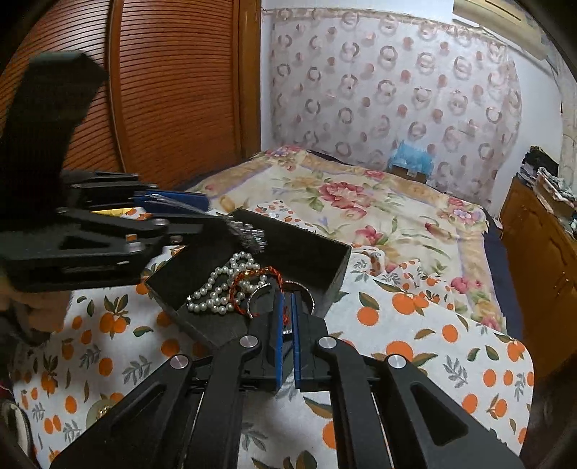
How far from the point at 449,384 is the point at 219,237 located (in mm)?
232

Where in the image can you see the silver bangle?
(299, 292)

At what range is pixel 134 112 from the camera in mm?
609

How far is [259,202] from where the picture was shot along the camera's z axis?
2.962 ft

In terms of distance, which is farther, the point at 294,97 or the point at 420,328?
the point at 294,97

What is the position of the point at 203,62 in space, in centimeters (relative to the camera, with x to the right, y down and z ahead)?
(-40.8, -87.5, 75.3)

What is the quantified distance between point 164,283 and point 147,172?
865 mm

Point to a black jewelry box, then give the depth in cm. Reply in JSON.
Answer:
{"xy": [325, 260], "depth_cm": 20.0}

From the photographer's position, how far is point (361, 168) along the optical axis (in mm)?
1214

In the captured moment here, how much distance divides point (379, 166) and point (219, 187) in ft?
4.90

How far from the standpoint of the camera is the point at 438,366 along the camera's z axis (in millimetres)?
145

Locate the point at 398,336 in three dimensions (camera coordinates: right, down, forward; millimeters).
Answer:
(103, 86, 175)

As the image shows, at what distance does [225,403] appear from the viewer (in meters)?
0.05

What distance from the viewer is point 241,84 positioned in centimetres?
101.3

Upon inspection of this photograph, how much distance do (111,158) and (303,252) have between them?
35.62 inches

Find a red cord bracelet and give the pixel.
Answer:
(252, 278)

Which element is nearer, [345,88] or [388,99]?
[388,99]

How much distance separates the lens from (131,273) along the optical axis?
75 millimetres

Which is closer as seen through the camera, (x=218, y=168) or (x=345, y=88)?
(x=218, y=168)

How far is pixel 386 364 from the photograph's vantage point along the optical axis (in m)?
0.06

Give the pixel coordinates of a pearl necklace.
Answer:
[220, 285]
